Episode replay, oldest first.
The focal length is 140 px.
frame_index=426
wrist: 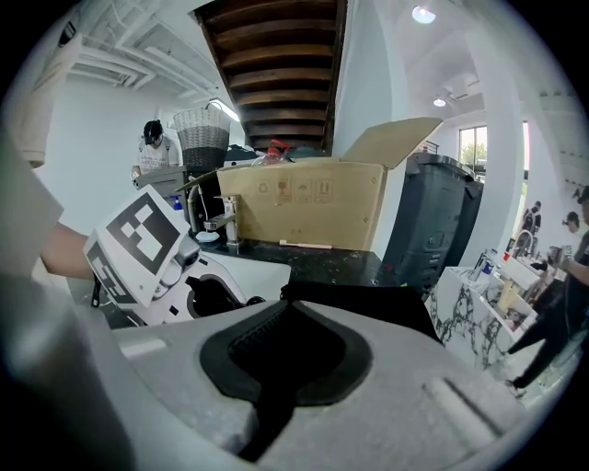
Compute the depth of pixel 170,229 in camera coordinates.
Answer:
4.0 inches
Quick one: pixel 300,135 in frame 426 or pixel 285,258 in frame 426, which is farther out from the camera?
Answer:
pixel 300,135 in frame 426
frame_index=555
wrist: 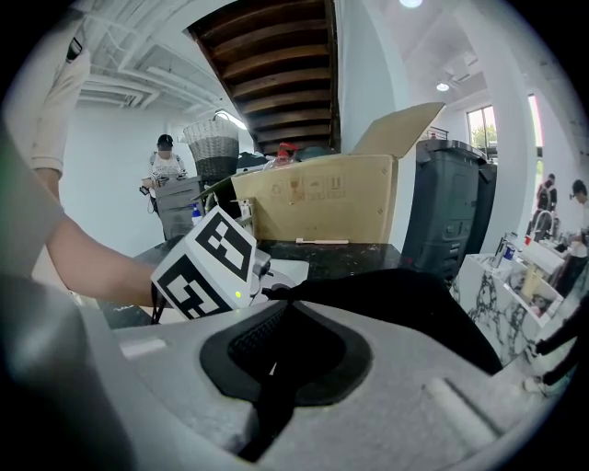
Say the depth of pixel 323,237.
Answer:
18.4 inches
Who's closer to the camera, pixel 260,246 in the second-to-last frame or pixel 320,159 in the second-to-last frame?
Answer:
pixel 260,246 in the second-to-last frame
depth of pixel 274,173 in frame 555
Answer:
15.8 inches
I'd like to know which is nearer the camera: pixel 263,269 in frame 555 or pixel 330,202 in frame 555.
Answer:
pixel 263,269 in frame 555
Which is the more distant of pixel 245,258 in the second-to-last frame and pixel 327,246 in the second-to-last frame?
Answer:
pixel 327,246 in the second-to-last frame
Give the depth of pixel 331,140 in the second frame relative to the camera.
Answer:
76.0 inches
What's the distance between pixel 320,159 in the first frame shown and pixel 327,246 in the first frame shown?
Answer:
24.7 inches
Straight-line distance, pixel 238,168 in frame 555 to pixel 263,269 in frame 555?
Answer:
60.8 inches
